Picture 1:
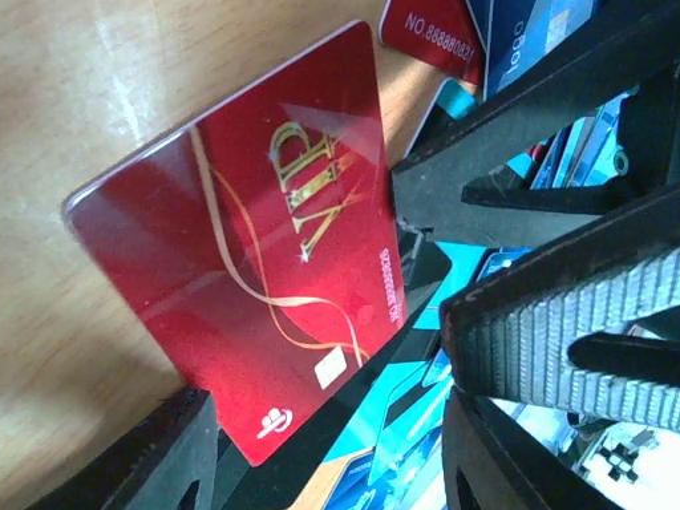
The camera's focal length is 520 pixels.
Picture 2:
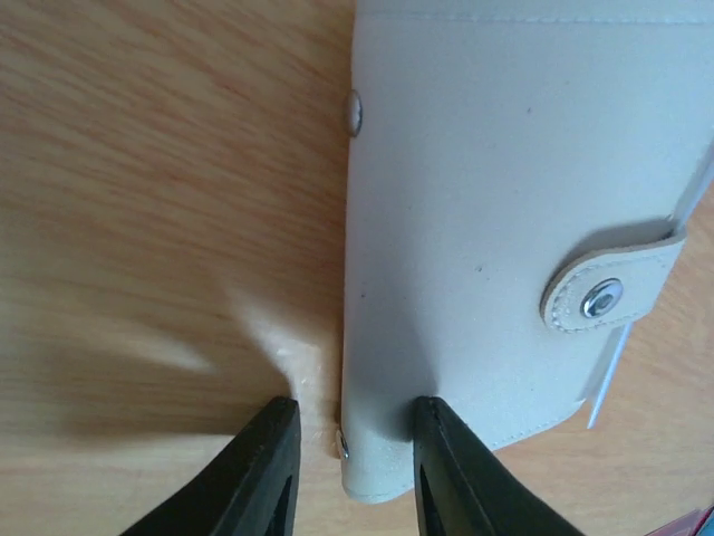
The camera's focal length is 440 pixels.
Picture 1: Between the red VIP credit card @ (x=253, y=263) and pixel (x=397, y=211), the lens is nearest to the red VIP credit card @ (x=253, y=263).
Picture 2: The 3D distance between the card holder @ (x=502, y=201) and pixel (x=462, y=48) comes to 1 in.
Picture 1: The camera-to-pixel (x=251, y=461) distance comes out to 5 in.
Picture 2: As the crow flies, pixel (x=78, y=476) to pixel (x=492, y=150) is 4 in.
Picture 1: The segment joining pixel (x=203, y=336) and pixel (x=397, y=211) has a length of 2 in.
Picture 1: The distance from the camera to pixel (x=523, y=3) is 4 in.
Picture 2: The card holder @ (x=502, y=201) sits 3 in from the camera.
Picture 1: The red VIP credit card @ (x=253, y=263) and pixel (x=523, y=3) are 3 in apart.
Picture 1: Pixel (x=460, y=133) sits 4 in from the camera.
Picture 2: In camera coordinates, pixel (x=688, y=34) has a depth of 3 in.
